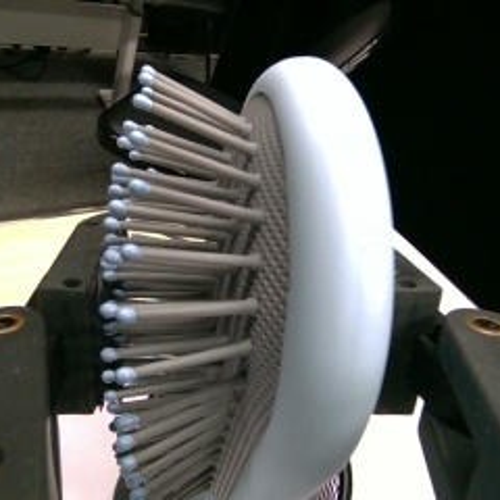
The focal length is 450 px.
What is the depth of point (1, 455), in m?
0.050
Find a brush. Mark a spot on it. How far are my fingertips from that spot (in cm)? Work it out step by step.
Where the fingertips would meet: at (231, 258), depth: about 11.2 cm
Brush: at (248, 259), depth: about 8.0 cm
Ahead = object depth - fingertip depth = 8.0 - 11.2 = -3.2 cm
Right of the fingertips: about 0.0 cm
Down from the fingertips: about 0.0 cm
Straight-line distance = sqrt(ahead^2 + right^2 + down^2) = sqrt((-3.2)^2 + 0.0^2 + 0.0^2) = 3.2 cm
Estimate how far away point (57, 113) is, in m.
1.644
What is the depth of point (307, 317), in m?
0.066
